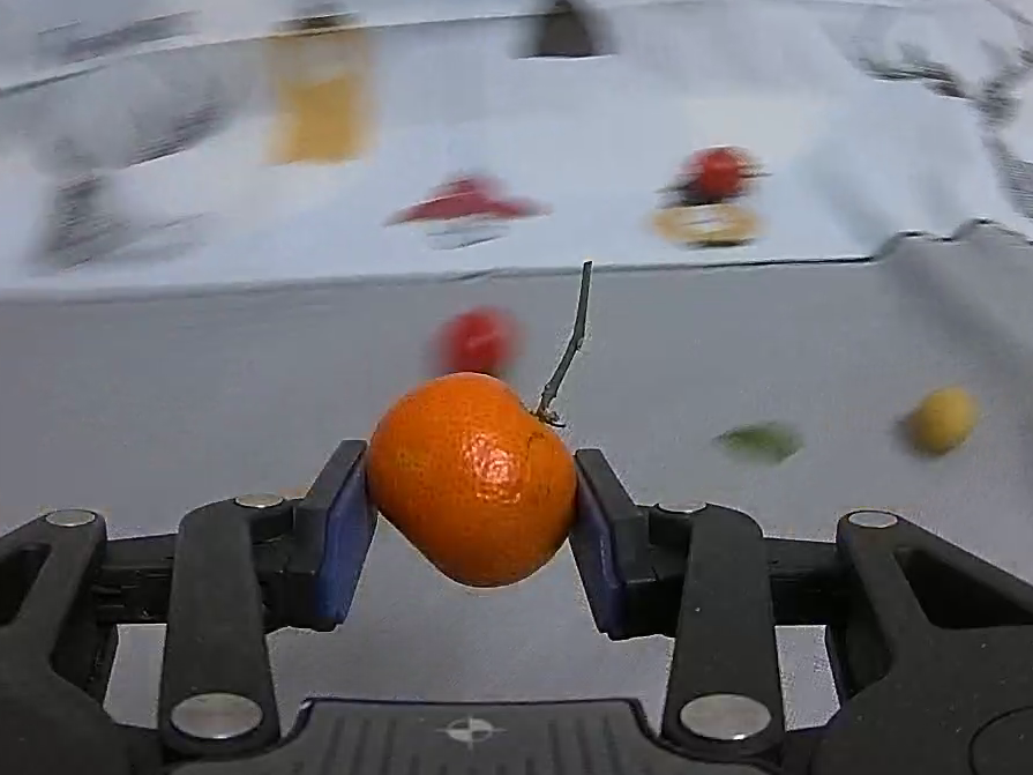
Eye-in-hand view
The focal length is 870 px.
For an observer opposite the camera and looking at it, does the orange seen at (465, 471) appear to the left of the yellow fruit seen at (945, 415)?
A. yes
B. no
B.
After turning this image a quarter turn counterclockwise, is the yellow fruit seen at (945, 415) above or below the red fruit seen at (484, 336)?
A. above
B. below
A.
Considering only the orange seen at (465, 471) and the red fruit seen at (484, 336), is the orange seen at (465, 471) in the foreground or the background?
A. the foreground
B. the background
A.
